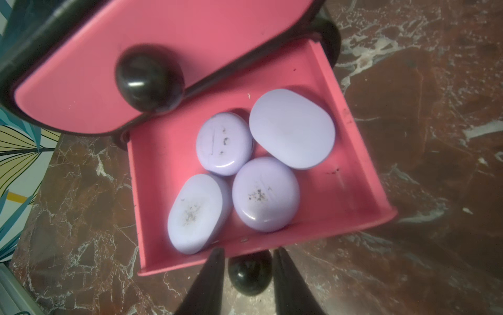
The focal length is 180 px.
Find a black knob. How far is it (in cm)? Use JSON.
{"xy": [149, 77], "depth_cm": 7.8}
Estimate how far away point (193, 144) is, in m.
0.167
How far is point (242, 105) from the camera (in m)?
0.153
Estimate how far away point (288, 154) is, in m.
0.109
